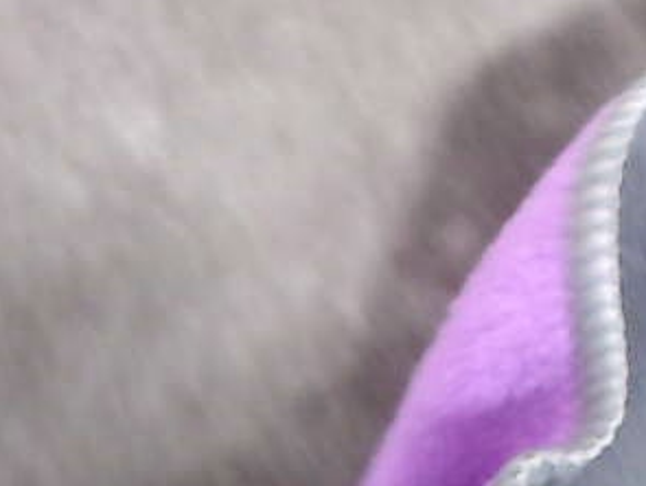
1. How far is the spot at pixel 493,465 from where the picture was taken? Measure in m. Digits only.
0.118
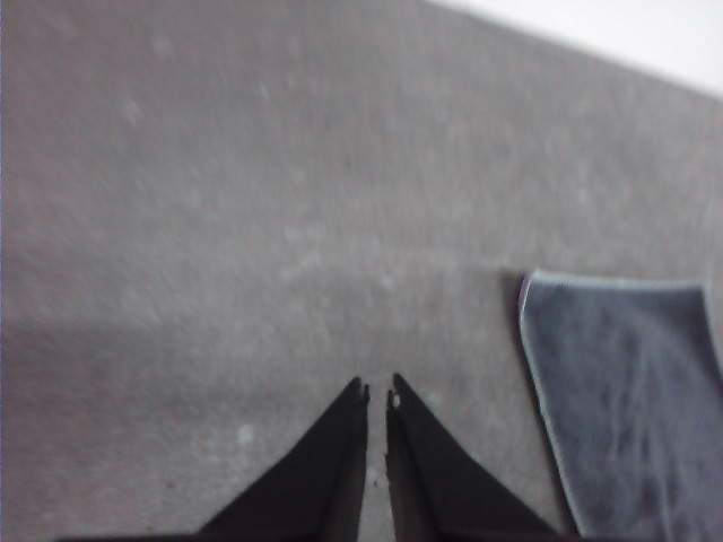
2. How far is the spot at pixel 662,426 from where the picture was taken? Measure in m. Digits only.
0.418
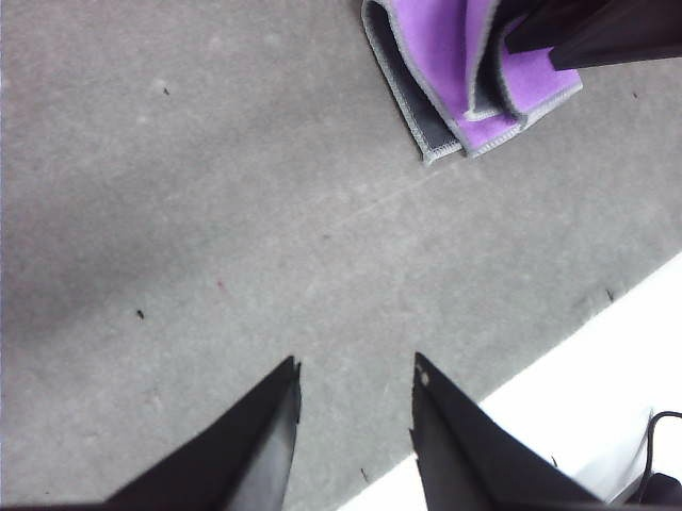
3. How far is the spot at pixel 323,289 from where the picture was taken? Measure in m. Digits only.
0.297
